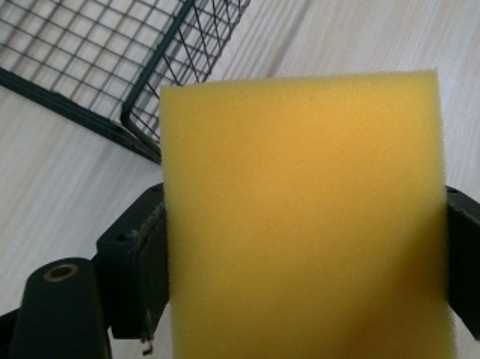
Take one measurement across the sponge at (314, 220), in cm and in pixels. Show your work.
Physical size ≈ 6.9 cm
Endpoints: (168, 229), (443, 214)
Apparent size = √((443 - 168)² + (229 - 214)²) = 275 px
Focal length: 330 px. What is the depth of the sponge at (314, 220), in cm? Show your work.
Distance = focal length · physical size / apparent size = 330 · 6.9 / 275 = 8.3 cm
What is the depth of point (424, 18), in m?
0.222
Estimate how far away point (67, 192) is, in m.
0.192
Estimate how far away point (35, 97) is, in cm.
19.6
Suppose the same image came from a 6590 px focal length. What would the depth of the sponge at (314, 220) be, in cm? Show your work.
Distance = focal length · physical size / apparent size = 6590 · 6.9 / 275 = 165.3 cm
